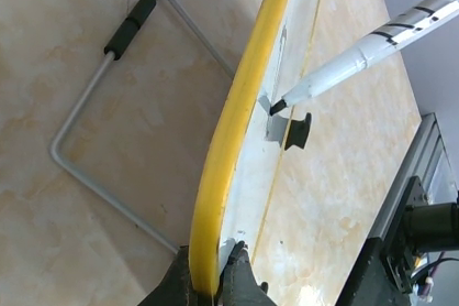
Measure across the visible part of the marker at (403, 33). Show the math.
True size ≈ 1.0 cm
Endpoints: (394, 18), (410, 43)
Size in the image = √((410 - 394)² + (43 - 18)²) = 30 px
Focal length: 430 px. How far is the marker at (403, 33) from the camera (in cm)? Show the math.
Distance from the camera = focal length × true size / size in the image = 430 × 1.0 / 30 = 14.3 cm
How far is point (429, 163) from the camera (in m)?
0.715
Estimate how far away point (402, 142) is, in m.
0.640
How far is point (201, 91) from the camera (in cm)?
30.9
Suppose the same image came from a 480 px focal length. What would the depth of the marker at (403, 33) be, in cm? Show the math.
Distance from the camera = focal length × true size / size in the image = 480 × 1.0 / 30 = 16.0 cm
